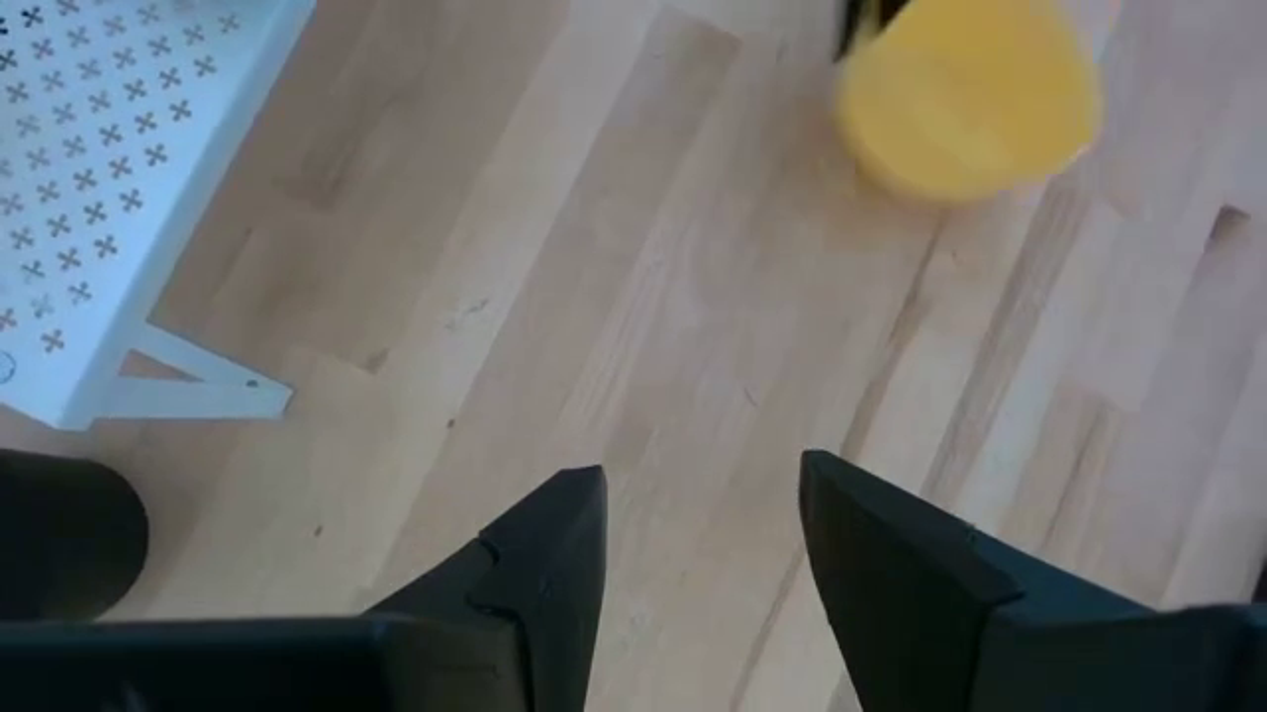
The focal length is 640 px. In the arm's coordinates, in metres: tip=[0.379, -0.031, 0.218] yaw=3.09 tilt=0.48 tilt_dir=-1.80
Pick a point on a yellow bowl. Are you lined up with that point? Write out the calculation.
Yellow bowl: at (971, 86)
Spot straight below the gripper: (621, 452)
Gap right in the picture ~ 0.162 m
Gap up in the picture ~ 0.172 m
Picture right, in the arm's axes = (cos(yaw), sin(yaw)) = (cos(3.09), sin(3.09)) = (-0.999, 0.052)
Picture up, in the arm's axes = (-sin(yaw), cos(yaw)) = (-0.052, -0.999)
Move = gap right * picture right + gap up * picture up = 0.162 * (-0.999, 0.052) + 0.172 * (-0.052, -0.999) = (-0.171, -0.163) m
New position = tip + move = (0.379, -0.031) + (-0.171, -0.163) = (0.208, -0.194) m
Length of the move = sqrt((-0.171)**2 + (-0.163)**2) = 0.236 m
Lined up (within 0.02 m)? 0.236 >= 0.02, so no
